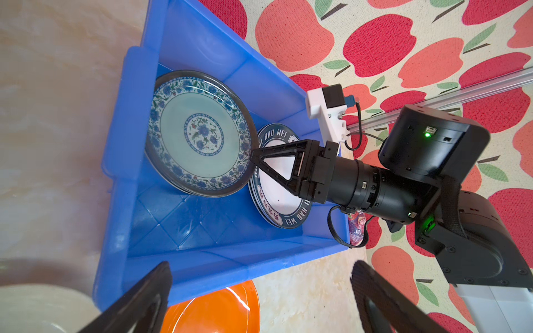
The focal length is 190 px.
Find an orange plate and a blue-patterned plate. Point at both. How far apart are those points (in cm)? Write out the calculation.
Orange plate: at (224, 311), depth ≈ 24.7 cm
Blue-patterned plate: at (202, 134), depth ≈ 24.4 cm
Difference in the image plane ≈ 22.1 cm
Depth difference = 24.7 − 24.4 = 0.3 cm
Straight-line distance = √(difference in the image plane² + depth difference²) = √(22.1² + 0.3²) = 22.1 cm
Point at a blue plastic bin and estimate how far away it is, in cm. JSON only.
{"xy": [156, 236], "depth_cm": 20.5}
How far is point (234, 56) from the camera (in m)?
0.229
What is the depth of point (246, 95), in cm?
30.3
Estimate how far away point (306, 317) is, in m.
0.373
